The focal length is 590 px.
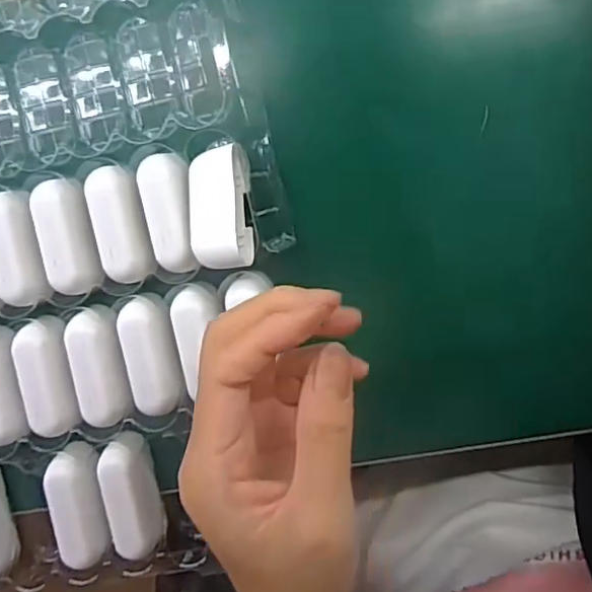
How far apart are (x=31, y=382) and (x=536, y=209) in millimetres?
293

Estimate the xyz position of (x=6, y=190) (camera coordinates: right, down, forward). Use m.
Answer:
(-0.157, -0.060, 0.321)

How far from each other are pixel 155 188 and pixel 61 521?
0.190 m

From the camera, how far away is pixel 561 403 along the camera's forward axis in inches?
13.21

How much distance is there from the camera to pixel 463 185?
1.081ft

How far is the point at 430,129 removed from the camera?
0.325 m

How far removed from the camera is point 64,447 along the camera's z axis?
0.347 meters

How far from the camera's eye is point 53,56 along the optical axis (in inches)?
12.71

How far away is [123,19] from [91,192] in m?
0.099

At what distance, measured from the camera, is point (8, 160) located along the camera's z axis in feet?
1.107

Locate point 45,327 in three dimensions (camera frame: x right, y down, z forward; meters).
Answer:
(-0.137, 0.014, 0.334)

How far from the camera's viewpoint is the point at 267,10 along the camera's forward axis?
1.007 feet

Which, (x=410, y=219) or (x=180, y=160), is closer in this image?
(x=180, y=160)

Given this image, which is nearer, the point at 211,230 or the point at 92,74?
the point at 211,230

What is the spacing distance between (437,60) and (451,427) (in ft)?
0.677

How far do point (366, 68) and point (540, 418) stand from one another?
0.716 feet

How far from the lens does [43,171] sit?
31.8cm

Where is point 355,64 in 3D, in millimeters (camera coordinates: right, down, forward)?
(33, -132, 316)

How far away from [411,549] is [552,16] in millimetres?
325

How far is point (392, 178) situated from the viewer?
13.16 inches
